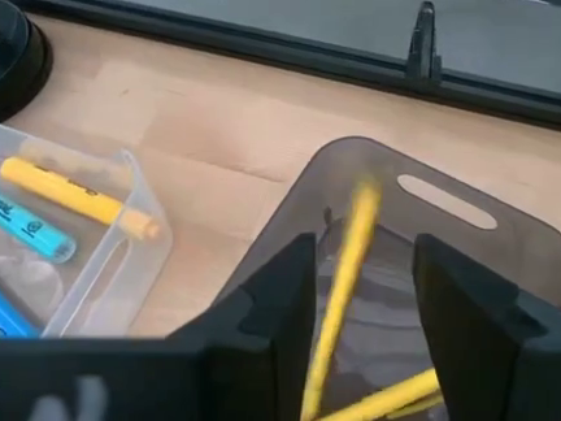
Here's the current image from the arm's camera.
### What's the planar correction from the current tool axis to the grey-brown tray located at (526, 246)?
Right 4.0 inches; down 2.3 inches.

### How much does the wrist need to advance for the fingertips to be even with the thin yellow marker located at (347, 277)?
5.8 inches.

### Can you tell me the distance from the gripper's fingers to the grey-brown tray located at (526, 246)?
6.3 inches.

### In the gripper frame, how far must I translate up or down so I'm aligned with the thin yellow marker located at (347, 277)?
Down 4.0 inches.

